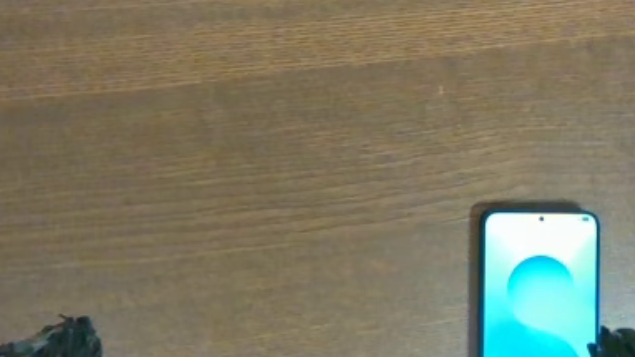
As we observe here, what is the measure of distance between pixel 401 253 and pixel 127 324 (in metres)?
0.17

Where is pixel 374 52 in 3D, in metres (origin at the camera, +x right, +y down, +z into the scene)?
(0.037, -0.081, 0.340)

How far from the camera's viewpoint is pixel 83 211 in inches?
13.22

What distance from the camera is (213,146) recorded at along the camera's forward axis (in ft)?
1.11

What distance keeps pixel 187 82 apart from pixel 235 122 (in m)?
0.04

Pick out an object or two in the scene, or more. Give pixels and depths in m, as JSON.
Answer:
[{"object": "phone", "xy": [541, 336], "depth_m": 0.333}]

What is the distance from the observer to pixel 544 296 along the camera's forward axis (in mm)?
333

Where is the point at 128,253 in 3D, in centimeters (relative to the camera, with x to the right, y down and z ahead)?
(-11.3, 4.5, 33.6)

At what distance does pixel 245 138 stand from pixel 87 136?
95mm

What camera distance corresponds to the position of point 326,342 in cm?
33.7

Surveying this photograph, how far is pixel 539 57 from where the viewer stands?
1.124 feet

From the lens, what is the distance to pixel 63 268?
0.34 metres

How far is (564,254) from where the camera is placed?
0.33 m

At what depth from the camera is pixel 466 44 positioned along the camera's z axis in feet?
1.12

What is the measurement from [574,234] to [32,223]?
13.11 inches
